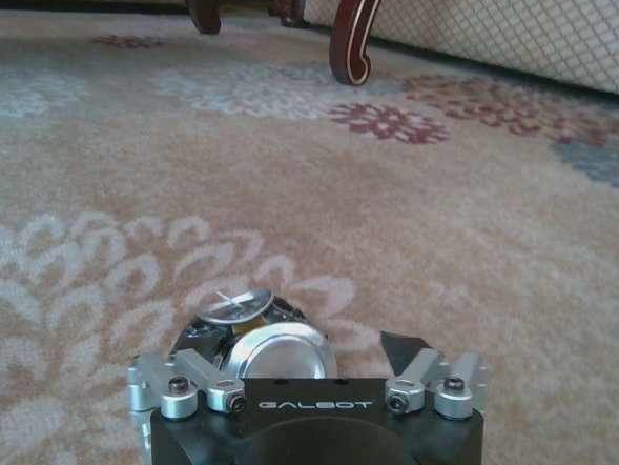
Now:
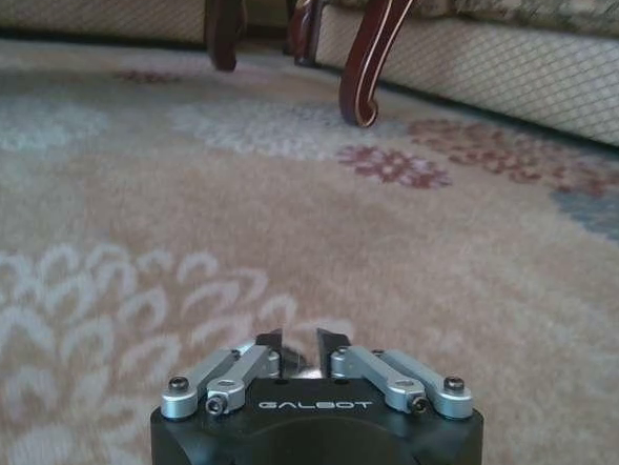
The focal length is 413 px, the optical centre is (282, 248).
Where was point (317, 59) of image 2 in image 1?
[305, 17]
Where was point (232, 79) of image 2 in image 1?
[217, 41]
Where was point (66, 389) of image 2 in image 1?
[55, 360]
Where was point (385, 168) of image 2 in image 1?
[380, 125]
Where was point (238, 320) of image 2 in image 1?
[233, 282]
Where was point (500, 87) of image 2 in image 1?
[496, 39]
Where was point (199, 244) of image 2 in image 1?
[189, 208]
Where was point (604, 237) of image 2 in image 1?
[608, 185]
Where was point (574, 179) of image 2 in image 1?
[574, 129]
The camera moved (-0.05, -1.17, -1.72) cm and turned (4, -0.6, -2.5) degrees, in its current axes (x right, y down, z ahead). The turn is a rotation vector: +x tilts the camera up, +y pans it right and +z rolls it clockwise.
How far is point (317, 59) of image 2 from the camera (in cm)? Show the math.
In image 1: (305, 17)
Lens distortion: small
Corrected for the turn = (305, 17) rotated by (-4, 0.6, 2.5) degrees = (318, 55)
Disparity in y = 55 - 59 = -4 px, too small to triangulate
Estimated depth ≈ 174.0 cm
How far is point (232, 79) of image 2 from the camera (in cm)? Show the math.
In image 1: (217, 41)
Lens distortion: small
Corrected for the turn = (217, 41) rotated by (-4, 0.6, 2.5) degrees = (232, 74)
Disparity in y = 74 - 79 = -5 px, too small to triangulate
Estimated depth ≈ 130.7 cm
